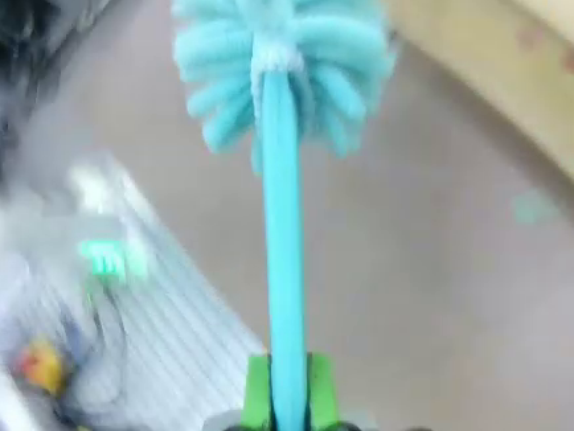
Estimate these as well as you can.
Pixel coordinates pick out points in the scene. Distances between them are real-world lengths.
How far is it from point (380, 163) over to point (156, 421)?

61.5 centimeters

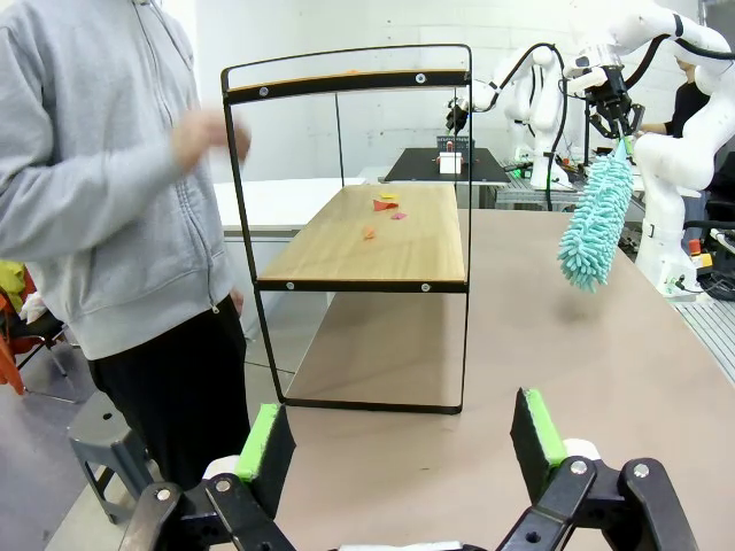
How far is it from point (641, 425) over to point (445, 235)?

31.1 centimeters

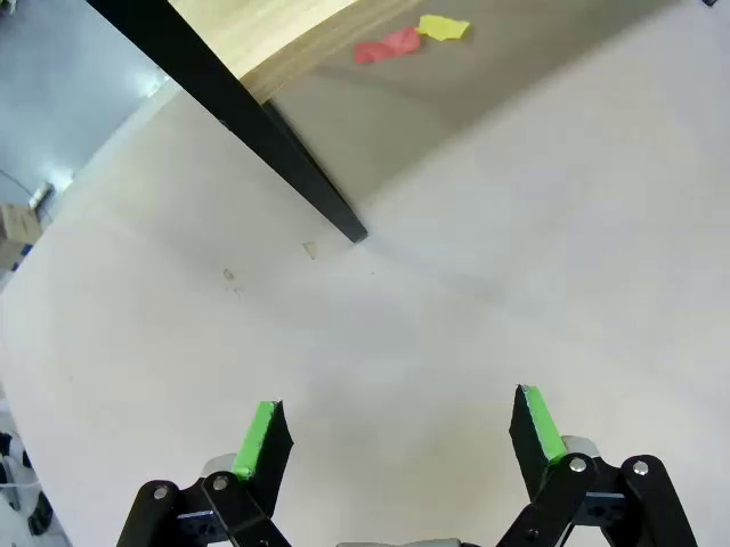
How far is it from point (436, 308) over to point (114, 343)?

24.2 centimeters

